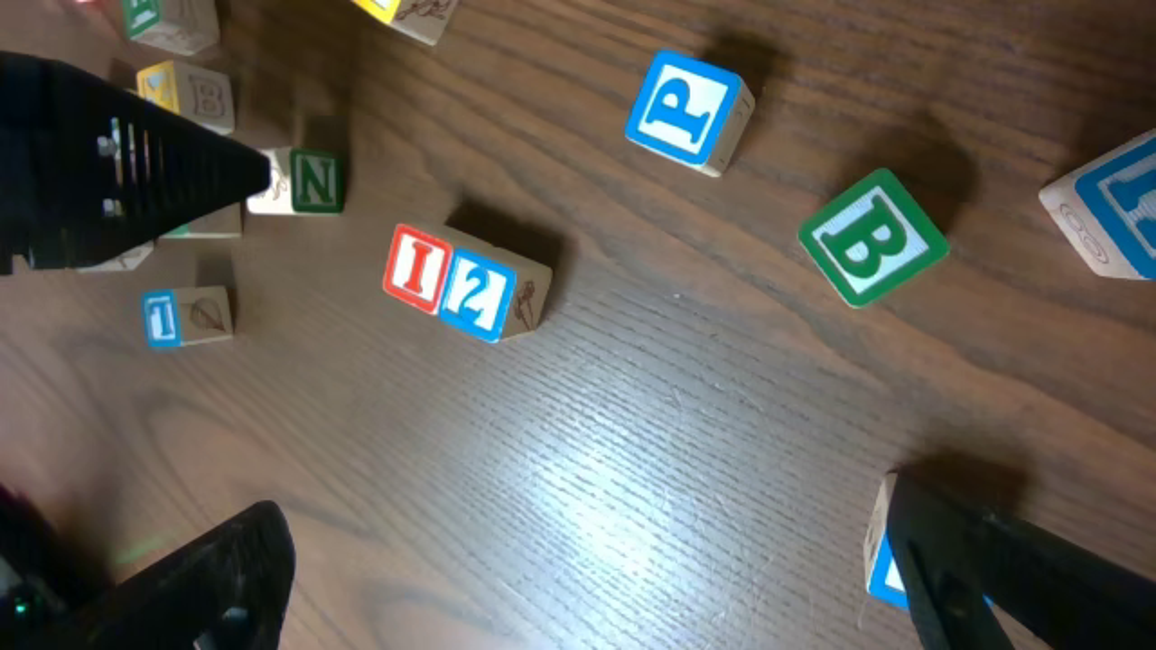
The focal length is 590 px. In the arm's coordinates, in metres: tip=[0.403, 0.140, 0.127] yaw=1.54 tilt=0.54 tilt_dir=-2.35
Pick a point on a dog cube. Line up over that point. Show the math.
Dog cube: at (186, 313)
Going straight down, the gripper lands at: (723, 392)
Offset right in the picture ≈ -0.279 m
Offset up in the picture ≈ 0.024 m
Picture right, in the arm's axes = (cos(yaw), sin(yaw)) = (cos(1.54), sin(1.54)) = (0.031, 1.000)
Picture up, in the arm's axes = (-sin(yaw), cos(yaw)) = (-1.000, 0.031)
Move = offset right * picture right + offset up * picture up = -0.279 * (0.031, 1.000) + 0.024 * (-1.000, 0.031) = (-0.033, -0.278) m
Target = tip + move = (0.403, 0.140) + (-0.033, -0.278) = (0.370, -0.138) m
Distance to move = sqrt((-0.033)^2 + (-0.278)^2) = 0.280 m
Lined up before moving (within 0.02 m)? 0.280 >= 0.02, so no
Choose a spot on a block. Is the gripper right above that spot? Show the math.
Block: at (692, 111)
Going straight down, the gripper lands at: (723, 392)
Offset right in the picture ≈ -0.006 m
Offset up in the picture ≈ 0.095 m
Picture right, in the arm's axes = (cos(yaw), sin(yaw)) = (cos(1.54), sin(1.54)) = (0.031, 1.000)
Picture up, in the arm's axes = (-sin(yaw), cos(yaw)) = (-1.000, 0.031)
Move = offset right * picture right + offset up * picture up = -0.006 * (0.031, 1.000) + 0.095 * (-1.000, 0.031) = (-0.095, -0.003) m
Target = tip + move = (0.403, 0.140) + (-0.095, -0.003) = (0.308, 0.137) m
Distance to move = sqrt((-0.095)^2 + (-0.003)^2) = 0.095 m
Lined up (within 0.02 m)? 0.095 >= 0.02, so no
